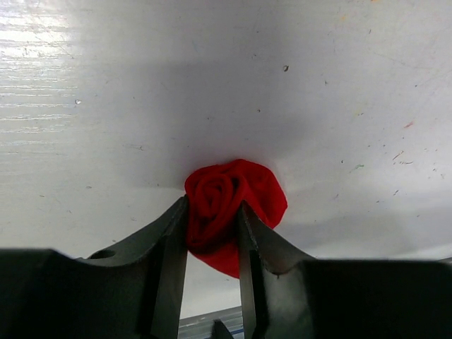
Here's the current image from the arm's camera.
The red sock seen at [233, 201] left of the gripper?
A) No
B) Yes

A)

